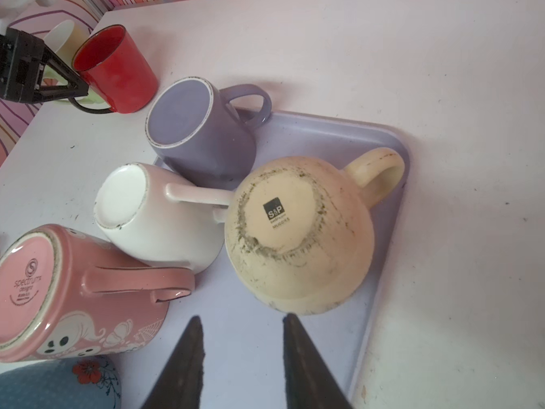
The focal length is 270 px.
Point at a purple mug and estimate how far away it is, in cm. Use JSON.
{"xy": [198, 135], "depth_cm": 22.5}
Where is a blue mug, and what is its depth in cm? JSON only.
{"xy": [58, 388], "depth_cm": 21.1}
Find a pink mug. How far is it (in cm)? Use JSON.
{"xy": [72, 300], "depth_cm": 17.9}
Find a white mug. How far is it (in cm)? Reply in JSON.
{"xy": [160, 216], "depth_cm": 20.3}
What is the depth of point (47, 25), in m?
0.61
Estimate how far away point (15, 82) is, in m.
0.27
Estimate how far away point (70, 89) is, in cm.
35.1
